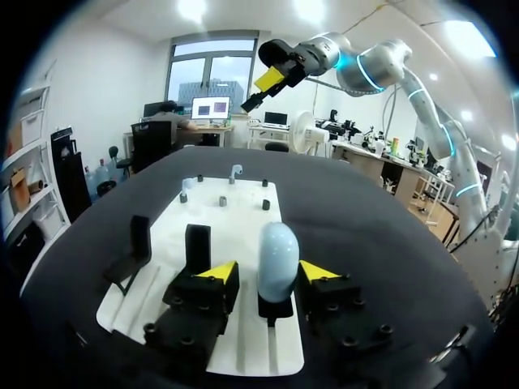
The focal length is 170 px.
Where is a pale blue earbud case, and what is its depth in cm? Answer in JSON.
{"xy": [276, 252], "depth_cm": 8.8}
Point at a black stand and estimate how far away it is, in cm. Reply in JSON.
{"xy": [274, 309], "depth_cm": 8.4}
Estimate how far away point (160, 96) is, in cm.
224.4
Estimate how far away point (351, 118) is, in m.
2.345
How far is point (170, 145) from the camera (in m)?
1.426
